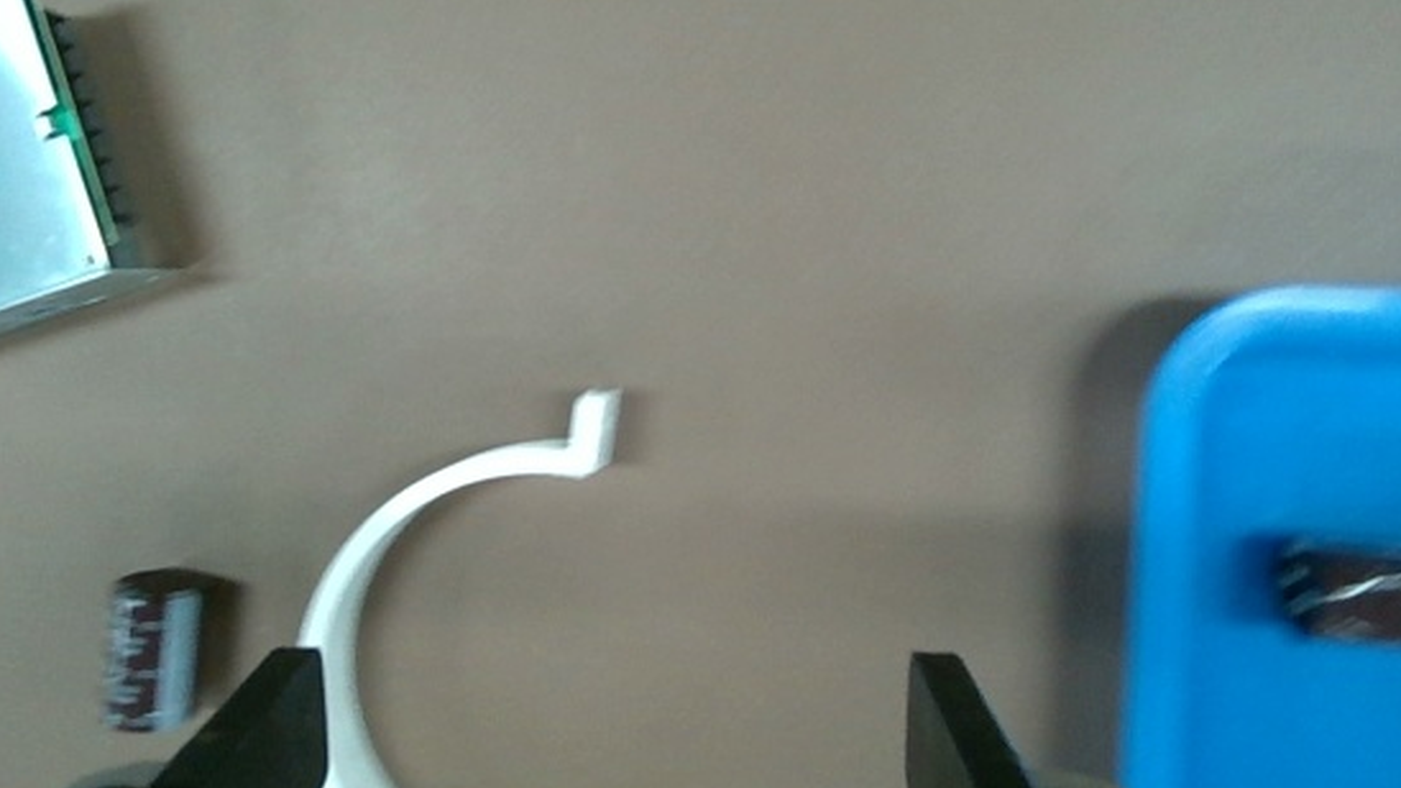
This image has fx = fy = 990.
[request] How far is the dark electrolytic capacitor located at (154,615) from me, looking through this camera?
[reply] 0.317 meters
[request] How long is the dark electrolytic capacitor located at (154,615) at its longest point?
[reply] 0.052 meters
